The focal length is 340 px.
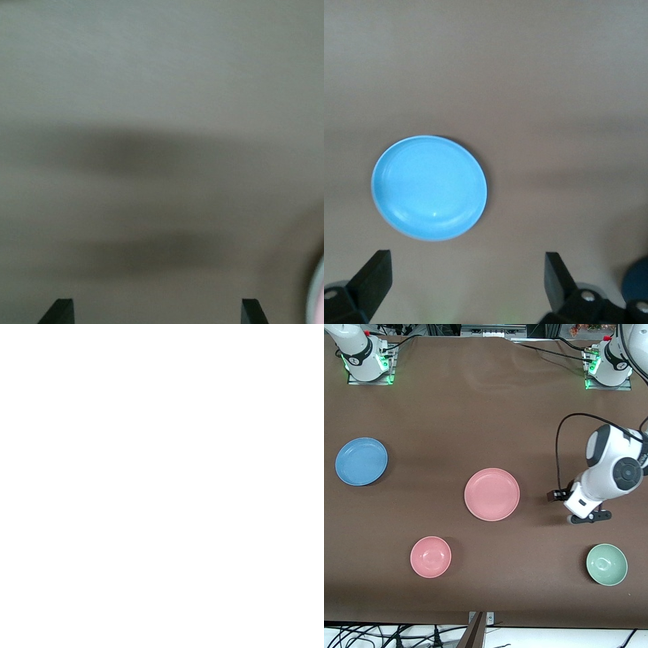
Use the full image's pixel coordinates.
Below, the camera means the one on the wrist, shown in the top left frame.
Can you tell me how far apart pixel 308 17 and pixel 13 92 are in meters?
0.214

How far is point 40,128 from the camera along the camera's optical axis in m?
0.245

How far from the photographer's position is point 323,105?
261mm

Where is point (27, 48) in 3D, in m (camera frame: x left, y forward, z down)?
(0.089, 0.235, -0.075)

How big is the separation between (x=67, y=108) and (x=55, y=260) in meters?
0.117

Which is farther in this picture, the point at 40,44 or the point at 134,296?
the point at 134,296

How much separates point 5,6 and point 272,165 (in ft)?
0.707

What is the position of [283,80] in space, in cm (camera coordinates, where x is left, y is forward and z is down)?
(-9.1, 25.5, -6.1)

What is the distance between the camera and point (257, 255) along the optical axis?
0.922 ft

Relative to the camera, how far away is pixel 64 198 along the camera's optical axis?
25.7cm

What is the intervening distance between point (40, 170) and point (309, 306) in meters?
0.247

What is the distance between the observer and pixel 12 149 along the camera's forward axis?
0.246 meters

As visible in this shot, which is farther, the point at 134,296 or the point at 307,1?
the point at 134,296

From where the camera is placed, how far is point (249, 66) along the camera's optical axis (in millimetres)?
250

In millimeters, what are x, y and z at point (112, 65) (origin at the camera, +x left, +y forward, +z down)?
(34, 242, -66)

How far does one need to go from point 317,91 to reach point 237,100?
0.207 feet

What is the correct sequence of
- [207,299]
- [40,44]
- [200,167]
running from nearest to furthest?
[40,44], [200,167], [207,299]

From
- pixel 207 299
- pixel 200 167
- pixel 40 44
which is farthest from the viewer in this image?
pixel 207 299

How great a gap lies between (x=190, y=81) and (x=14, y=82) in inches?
4.73

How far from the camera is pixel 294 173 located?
270 millimetres

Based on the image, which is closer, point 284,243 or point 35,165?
point 35,165

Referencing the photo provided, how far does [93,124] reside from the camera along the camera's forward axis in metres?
0.248

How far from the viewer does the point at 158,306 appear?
0.924 ft
